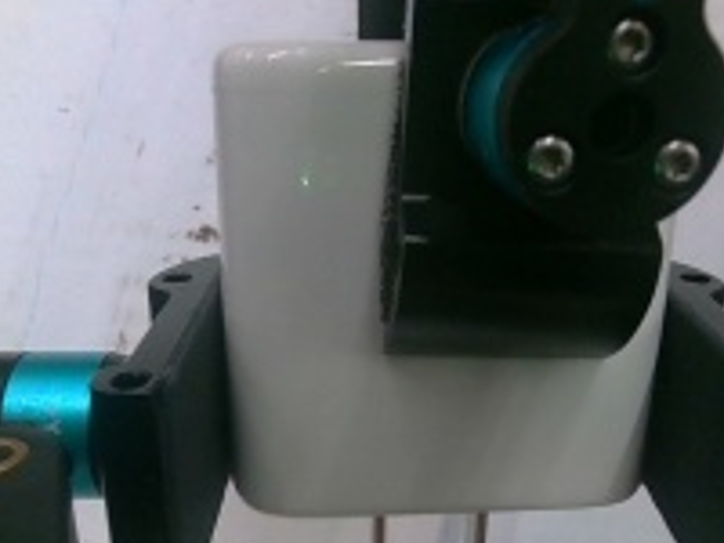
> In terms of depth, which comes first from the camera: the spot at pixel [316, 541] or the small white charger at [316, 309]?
The small white charger at [316, 309]
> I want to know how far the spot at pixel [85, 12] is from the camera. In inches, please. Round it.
~13 inches
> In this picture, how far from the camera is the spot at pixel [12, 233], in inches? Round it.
~12 inches
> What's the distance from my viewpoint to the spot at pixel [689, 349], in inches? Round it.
~3 inches
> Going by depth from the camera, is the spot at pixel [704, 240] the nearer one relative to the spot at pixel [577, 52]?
No
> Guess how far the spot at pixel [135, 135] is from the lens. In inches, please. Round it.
~12 inches
